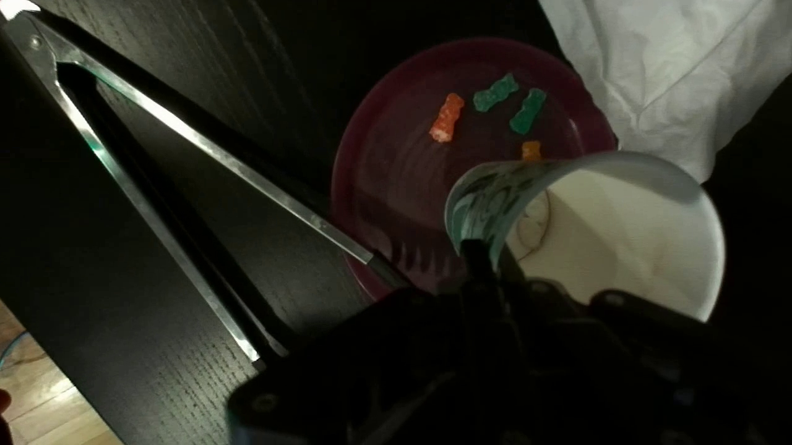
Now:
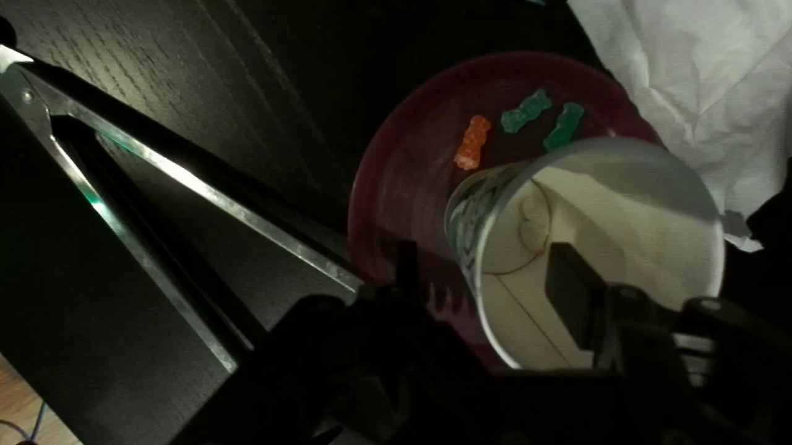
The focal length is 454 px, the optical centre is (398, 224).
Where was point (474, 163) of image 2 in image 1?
[447, 136]
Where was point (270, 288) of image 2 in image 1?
[255, 241]
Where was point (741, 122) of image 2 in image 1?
[679, 117]
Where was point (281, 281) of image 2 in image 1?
[266, 234]
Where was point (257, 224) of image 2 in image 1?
[249, 176]
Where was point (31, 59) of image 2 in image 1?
[38, 8]
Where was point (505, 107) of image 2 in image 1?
[478, 87]
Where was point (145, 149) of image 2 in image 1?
[147, 101]
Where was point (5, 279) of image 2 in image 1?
[0, 218]
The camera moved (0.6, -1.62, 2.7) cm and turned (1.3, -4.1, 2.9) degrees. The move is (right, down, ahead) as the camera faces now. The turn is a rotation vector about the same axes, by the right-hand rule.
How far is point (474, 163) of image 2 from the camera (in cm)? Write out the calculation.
Same point in image 1: (447, 136)
Lens distortion: small
Corrected for the turn = (447, 136) rotated by (-1.3, 4.1, -2.9) degrees = (476, 143)
Shift in y = 143 - 163 = -20 px
Pixels from centre = 143 - 224 = -81 px
Depth = (focal length * move down - pixels from centre * move ahead) / shift = (454 * (-1.62) - (-81) * 2.7) / (-20) = (-735.48 - (-218.7)) / (-20) = -516.78 / (-20) = 25.8 cm
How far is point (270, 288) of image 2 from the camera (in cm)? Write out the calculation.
Same point in image 1: (255, 241)
Lens distortion: small
Corrected for the turn = (255, 241) rotated by (-1.3, 4.1, -2.9) degrees = (291, 257)
Shift in y = 257 - 288 = -31 px
Pixels from centre = 257 - 224 = 33 px
Depth = (focal length * move down - pixels from centre * move ahead) / shift = (454 * (-1.62) - 33 * 2.7) / (-31) = (-735.48 - 89.1) / (-31) = -824.58 / (-31) = 26.6 cm
